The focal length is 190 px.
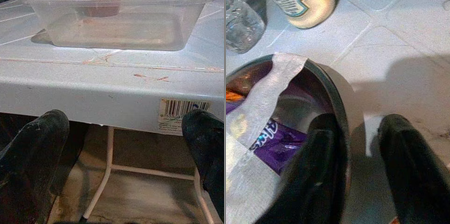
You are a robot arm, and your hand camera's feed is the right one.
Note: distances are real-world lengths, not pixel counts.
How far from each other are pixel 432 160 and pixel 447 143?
4.0 centimetres

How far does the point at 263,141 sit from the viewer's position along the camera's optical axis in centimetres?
12.3

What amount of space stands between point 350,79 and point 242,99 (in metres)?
0.10

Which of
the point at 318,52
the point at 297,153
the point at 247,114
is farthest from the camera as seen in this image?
the point at 318,52

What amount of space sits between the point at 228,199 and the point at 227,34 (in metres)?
0.19

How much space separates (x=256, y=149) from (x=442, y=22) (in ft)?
0.47

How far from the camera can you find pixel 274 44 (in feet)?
0.74

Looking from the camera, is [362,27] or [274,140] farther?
[362,27]

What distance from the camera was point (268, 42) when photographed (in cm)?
23.3

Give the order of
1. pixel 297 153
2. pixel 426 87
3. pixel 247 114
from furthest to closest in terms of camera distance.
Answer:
pixel 247 114 → pixel 426 87 → pixel 297 153

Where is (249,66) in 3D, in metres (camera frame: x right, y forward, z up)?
(-0.074, 0.162, 0.038)

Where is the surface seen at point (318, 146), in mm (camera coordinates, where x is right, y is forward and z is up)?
(-7, 68, -12)

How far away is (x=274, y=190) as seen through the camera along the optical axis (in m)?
0.11

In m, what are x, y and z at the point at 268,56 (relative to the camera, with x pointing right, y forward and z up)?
(-0.054, 0.149, 0.043)

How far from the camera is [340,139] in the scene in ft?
0.28

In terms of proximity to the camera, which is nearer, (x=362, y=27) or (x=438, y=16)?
(x=438, y=16)

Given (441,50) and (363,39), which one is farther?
(363,39)

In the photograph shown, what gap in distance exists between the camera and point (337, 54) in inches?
6.33

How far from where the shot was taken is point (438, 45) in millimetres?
117

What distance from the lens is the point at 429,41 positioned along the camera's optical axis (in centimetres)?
12.1

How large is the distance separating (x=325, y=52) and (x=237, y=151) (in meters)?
0.10

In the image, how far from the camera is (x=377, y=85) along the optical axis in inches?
4.99

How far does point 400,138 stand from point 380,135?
0.03 meters
